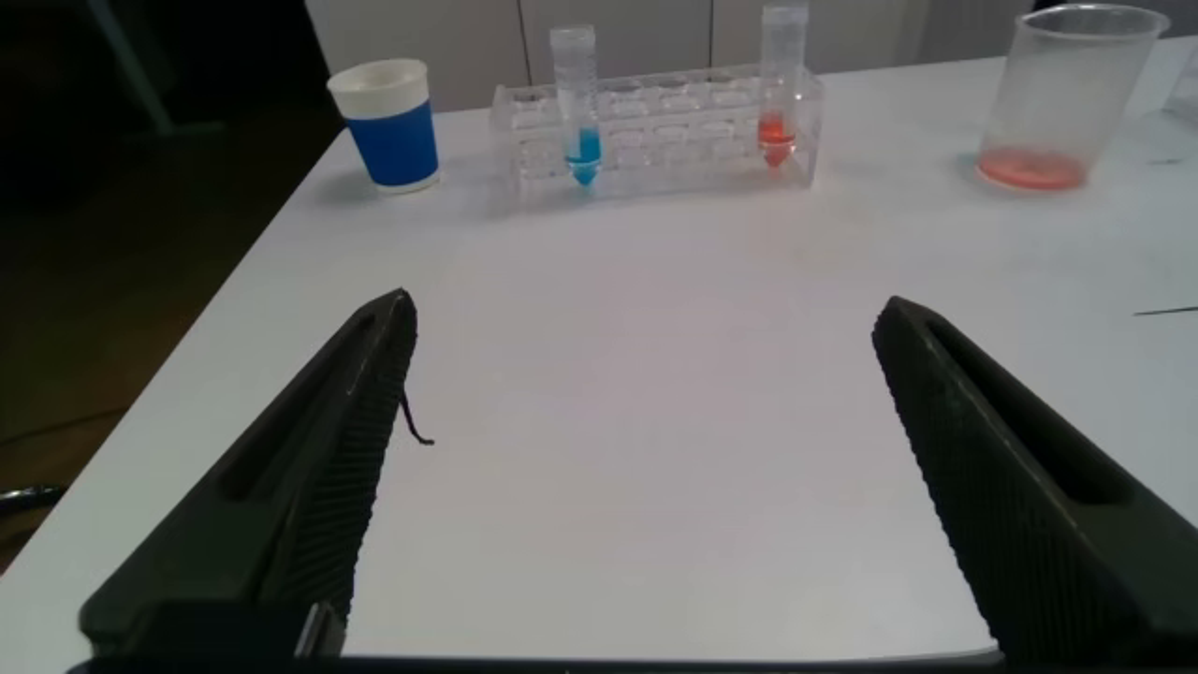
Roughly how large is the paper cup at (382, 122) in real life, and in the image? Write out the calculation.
Actual size ~ 10.8 cm
Edge pixels: (375, 61), (391, 191)
Size in the image = sqrt((391 - 375)**2 + (191 - 61)**2) = 131 px
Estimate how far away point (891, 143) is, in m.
0.503
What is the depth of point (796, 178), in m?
0.462
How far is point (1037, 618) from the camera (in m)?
0.073
